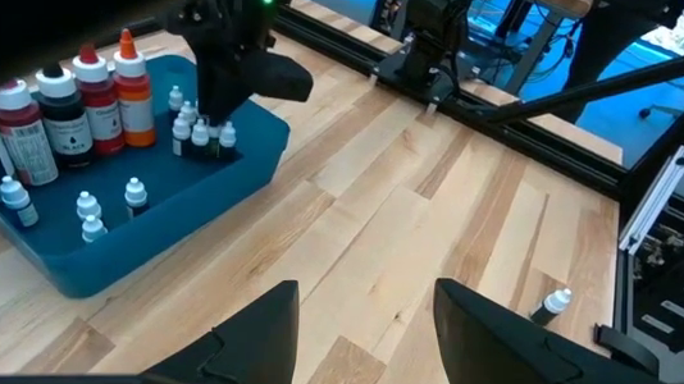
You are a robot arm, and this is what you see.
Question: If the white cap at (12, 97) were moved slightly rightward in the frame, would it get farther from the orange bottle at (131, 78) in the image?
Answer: no

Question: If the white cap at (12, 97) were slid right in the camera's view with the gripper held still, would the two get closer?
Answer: yes

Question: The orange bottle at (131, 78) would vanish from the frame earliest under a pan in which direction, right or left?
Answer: right

